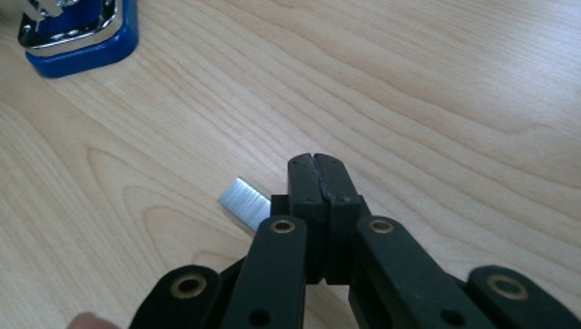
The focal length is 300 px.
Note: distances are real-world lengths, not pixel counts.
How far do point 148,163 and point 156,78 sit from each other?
1.97 inches

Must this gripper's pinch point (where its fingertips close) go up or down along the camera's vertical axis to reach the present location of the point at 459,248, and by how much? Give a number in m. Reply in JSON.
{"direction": "down", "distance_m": 0.021}

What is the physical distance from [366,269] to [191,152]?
0.093 m

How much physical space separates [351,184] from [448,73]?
91 millimetres

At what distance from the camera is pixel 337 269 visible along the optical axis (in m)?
0.077

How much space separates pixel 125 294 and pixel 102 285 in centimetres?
1.0

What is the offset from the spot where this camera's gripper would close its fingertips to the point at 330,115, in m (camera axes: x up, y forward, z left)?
(0.030, 0.019, -0.009)

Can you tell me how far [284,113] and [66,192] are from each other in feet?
0.332

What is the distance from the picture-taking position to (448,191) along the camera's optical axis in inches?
4.38

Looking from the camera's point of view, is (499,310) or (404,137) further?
(404,137)

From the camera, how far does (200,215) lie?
0.384 feet

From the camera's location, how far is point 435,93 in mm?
132

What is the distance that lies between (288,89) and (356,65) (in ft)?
0.116

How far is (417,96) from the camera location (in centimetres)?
13.2

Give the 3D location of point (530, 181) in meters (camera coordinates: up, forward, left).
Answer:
(-0.006, 0.110, -0.090)

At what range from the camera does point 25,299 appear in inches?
4.33

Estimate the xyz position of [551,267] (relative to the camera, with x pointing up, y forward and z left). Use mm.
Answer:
(-34, 97, -86)

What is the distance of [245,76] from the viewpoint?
147 millimetres

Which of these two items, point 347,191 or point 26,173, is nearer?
point 347,191

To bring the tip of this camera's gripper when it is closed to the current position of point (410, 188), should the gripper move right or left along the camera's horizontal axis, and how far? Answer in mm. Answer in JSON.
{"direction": "right", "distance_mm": 37}

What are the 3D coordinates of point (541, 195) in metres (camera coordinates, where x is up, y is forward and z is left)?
(-0.011, 0.108, -0.092)

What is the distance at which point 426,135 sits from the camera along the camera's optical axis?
0.123 metres

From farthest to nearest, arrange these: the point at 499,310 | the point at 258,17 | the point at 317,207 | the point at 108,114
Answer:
the point at 258,17 > the point at 108,114 > the point at 317,207 > the point at 499,310

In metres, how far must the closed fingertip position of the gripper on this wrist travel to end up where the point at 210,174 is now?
0.044

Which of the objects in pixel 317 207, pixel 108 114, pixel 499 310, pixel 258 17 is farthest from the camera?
pixel 258 17

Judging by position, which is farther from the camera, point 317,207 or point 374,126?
point 374,126

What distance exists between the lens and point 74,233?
11.9 cm
